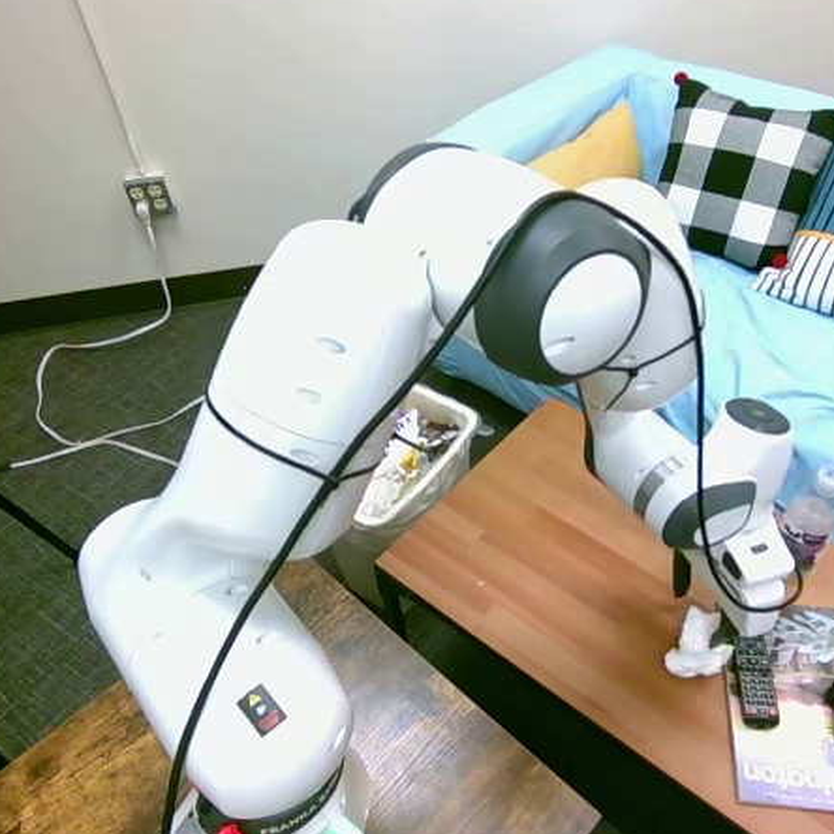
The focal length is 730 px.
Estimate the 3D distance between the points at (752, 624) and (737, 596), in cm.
3.4
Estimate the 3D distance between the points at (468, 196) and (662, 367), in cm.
20.4
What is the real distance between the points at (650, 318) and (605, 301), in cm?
12.6
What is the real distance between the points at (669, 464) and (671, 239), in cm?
29.7
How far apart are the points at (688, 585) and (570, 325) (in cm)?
68.1
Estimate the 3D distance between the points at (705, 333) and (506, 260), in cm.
23.0
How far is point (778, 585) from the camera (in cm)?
79.2
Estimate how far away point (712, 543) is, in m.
0.732
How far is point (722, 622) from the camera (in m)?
0.881
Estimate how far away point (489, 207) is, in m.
0.400
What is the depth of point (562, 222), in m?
0.376
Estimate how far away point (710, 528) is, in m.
0.716
